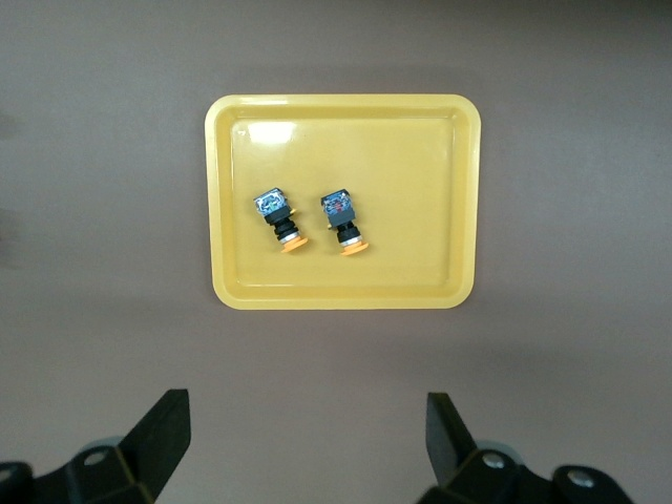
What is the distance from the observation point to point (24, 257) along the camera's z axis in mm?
540

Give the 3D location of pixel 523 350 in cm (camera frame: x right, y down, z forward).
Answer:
(25.5, 13.3, 55.8)

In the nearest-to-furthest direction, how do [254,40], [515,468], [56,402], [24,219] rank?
[515,468]
[254,40]
[24,219]
[56,402]

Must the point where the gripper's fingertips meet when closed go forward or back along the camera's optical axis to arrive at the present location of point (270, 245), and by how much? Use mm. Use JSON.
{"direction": "forward", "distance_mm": 375}

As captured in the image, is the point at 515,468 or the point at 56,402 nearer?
the point at 515,468

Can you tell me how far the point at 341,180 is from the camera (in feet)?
1.724

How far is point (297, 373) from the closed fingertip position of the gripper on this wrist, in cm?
41.7

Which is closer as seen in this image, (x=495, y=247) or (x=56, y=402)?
(x=495, y=247)

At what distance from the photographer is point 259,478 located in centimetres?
58.9

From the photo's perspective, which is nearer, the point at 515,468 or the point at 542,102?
the point at 515,468

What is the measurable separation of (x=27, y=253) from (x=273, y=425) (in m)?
0.408

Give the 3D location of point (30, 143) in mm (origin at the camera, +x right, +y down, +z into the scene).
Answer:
(-396, -142, 518)

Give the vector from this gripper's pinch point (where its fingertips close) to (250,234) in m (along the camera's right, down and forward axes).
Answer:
(-0.106, -0.085, 0.373)

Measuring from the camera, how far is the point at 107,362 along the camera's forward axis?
56.3 cm

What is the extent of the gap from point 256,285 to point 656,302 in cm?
54.4

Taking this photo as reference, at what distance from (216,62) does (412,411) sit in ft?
1.744

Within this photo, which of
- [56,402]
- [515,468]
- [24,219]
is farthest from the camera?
[56,402]

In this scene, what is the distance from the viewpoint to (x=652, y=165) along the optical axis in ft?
1.709

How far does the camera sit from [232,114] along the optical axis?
50.1 centimetres

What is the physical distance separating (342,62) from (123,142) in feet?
0.977

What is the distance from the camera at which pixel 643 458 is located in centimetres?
58.1

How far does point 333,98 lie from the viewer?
48.7cm

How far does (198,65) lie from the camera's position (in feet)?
1.655

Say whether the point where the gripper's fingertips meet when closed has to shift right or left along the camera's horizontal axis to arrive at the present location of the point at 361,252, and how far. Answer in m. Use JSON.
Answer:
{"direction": "right", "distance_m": 0.041}

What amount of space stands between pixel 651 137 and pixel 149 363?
2.400 ft

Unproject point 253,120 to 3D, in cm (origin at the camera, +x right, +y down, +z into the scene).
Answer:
(-10.8, -16.9, 51.4)

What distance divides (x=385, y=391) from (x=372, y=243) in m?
0.209
